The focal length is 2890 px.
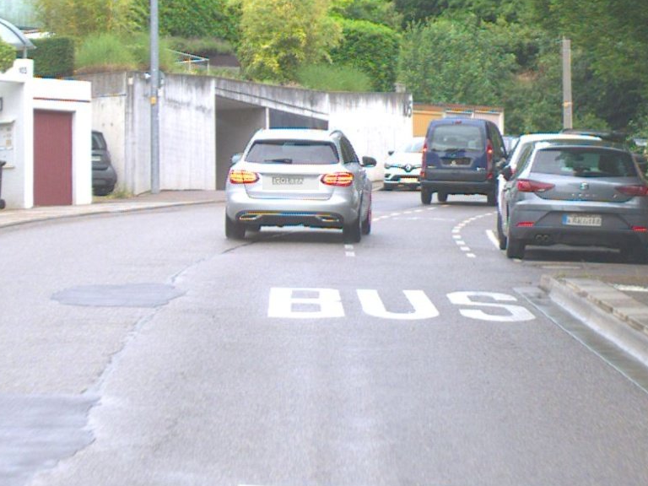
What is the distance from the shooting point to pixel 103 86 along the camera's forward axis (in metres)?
61.8

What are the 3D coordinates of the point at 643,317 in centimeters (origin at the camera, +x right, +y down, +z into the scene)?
(239, 56, 2169)

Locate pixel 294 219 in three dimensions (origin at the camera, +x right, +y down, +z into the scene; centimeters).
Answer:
(-39, -30, 3745)

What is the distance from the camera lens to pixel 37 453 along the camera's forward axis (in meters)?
13.5

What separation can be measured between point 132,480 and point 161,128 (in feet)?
176

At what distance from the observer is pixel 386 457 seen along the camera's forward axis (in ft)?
44.7

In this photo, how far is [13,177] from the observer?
5380cm

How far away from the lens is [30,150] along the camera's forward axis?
187 ft

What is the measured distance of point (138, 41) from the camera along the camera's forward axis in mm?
67642

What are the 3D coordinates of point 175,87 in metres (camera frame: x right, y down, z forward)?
(-3.41, -3.56, 66.56)

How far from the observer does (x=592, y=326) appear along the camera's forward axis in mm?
22464

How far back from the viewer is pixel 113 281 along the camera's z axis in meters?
26.7

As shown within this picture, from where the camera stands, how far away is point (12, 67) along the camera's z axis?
53748 millimetres
